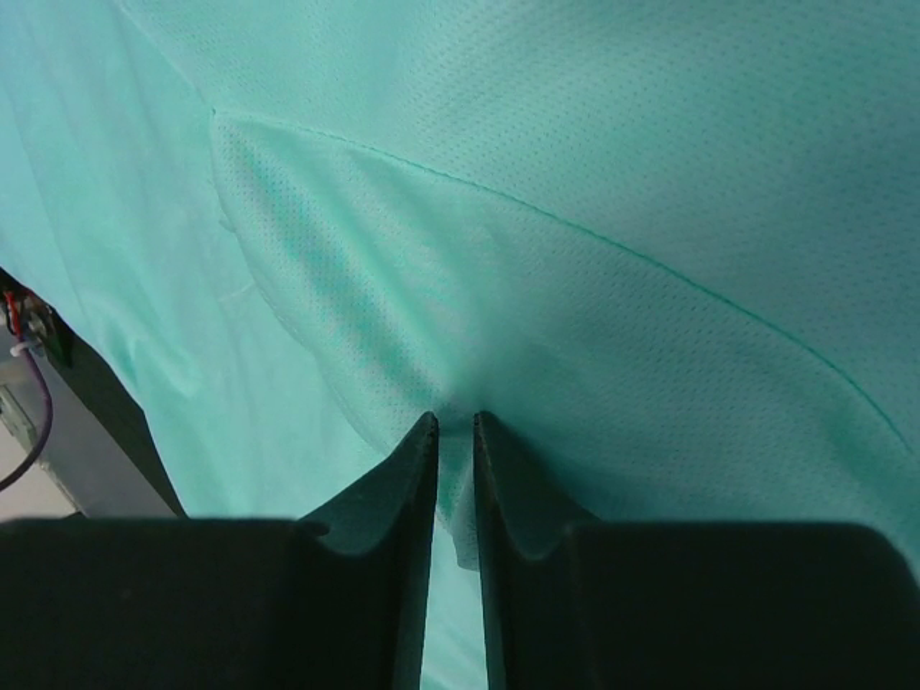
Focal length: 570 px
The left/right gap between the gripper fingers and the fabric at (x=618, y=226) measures 2.9cm right.
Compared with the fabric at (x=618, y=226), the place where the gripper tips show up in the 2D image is lower.
